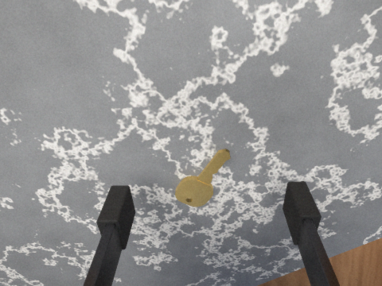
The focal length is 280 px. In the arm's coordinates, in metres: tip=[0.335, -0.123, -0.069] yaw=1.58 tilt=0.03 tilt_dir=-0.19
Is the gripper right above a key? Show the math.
Key: at (200, 183)
Going straight down, the gripper lands at: (208, 161)
Gap right in the picture ≈ -0.005 m
Gap up in the picture ≈ -0.013 m
Picture right, in the arm's axes = (cos(yaw), sin(yaw)) = (cos(1.58), sin(1.58)) = (-0.009, 1.000)
Picture up, in the arm's axes = (-sin(yaw), cos(yaw)) = (-1.000, -0.009)
Move = gap right * picture right + gap up * picture up = -0.005 * (-0.009, 1.000) + (-0.013) * (-1.000, -0.009) = (0.013, -0.005) m
Target = tip + move = (0.335, -0.123) + (0.013, -0.005) = (0.348, -0.128) m
Distance to move = sqrt(0.013^2 + (-0.005)^2) = 0.014 m
Lined up (within 0.02 m)? 0.014 < 0.02, so yes
